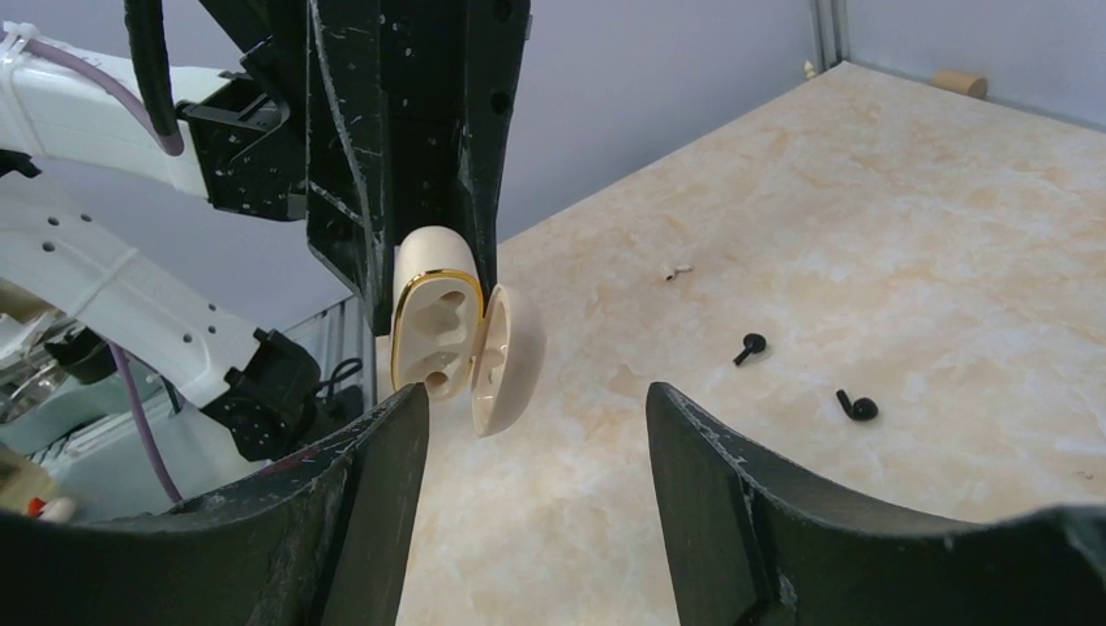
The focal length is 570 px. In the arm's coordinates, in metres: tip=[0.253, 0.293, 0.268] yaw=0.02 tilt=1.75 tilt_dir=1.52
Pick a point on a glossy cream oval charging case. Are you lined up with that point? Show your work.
Glossy cream oval charging case: pixel (462, 344)
Spot straight below the gripper: (538, 394)
Offset right in the image ≈ -0.018 m
Offset up in the image ≈ 0.014 m
Image right, in the arm's axes = (cos(yaw), sin(yaw)) = (cos(0.02), sin(0.02)) = (1.000, 0.020)
Image up, in the arm's axes = (-sin(yaw), cos(yaw)) = (-0.020, 1.000)
Move = offset right · image right + offset up · image up = -0.018 · (1.000, 0.020) + 0.014 · (-0.020, 1.000) = (-0.018, 0.014) m
Goal = tip + move = (0.253, 0.293) + (-0.018, 0.014) = (0.235, 0.307) m
Length of the move = √((-0.018)² + 0.014²) = 0.023 m
Lined up (within 0.02 m)? 0.023 ≥ 0.02, so no
